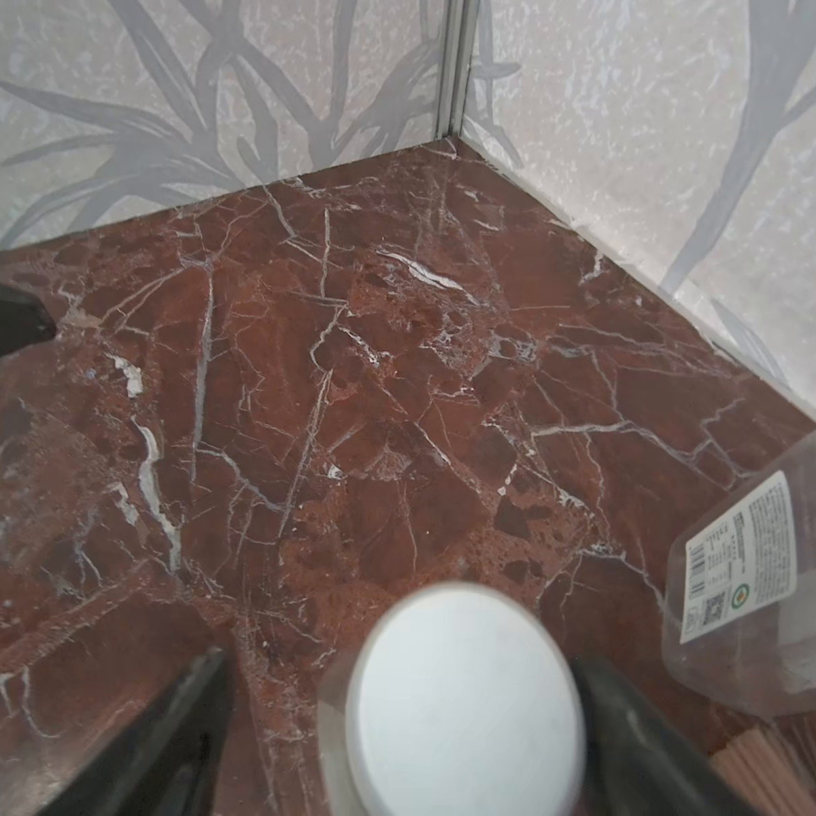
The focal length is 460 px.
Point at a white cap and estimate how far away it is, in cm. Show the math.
Pixel: (462, 695)
Edge pixels: (347, 699), (577, 699)
Apparent size = 577 - 347 = 230 px
Real size ≈ 3.7 cm
Depth = focal length * real size / apparent size = 460 * 3.7 / 230 = 7.4 cm
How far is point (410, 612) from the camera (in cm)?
8.0
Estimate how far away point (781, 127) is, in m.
0.359
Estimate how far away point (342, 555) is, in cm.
29.6
